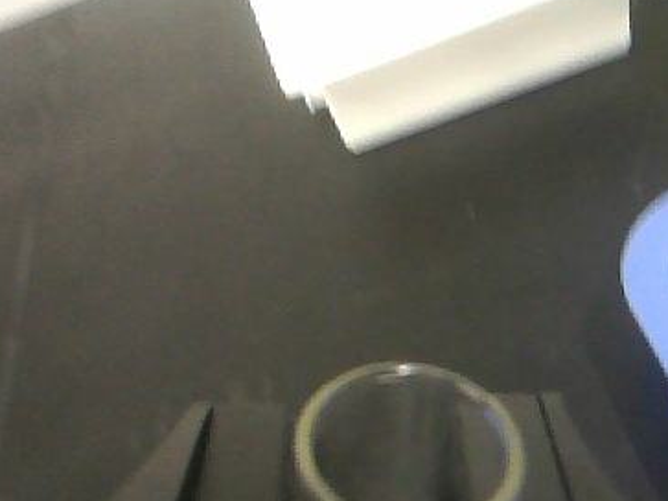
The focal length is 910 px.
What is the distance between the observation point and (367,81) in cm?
34.7

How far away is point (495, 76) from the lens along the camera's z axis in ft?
1.202

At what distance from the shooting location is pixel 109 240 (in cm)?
42.5

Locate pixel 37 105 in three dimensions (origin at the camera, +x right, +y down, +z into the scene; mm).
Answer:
(-177, -86, 546)

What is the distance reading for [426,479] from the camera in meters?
0.091

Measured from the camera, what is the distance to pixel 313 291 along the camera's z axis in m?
0.352

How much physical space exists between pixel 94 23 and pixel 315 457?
0.561 m

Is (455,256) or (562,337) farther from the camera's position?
(455,256)

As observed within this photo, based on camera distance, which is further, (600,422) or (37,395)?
(37,395)

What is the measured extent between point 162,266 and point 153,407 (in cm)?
7.7

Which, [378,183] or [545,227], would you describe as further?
[378,183]

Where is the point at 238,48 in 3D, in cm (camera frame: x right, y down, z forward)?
(-5.5, -11.5, 51.3)

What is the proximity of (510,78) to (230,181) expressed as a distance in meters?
0.138

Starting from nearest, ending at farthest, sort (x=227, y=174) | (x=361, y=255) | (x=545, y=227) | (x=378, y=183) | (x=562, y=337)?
(x=562, y=337)
(x=545, y=227)
(x=361, y=255)
(x=378, y=183)
(x=227, y=174)

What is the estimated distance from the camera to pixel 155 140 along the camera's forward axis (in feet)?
1.554

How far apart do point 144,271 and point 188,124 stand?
106mm

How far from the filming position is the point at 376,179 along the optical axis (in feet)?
1.266

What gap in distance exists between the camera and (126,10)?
60.1 cm

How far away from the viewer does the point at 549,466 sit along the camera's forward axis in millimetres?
94

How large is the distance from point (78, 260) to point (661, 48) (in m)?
0.277

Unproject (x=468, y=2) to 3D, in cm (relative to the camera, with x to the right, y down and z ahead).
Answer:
(5.0, -9.3, 33.6)

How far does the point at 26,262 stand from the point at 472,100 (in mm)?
223

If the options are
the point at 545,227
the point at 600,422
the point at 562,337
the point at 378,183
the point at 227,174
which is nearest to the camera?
the point at 600,422
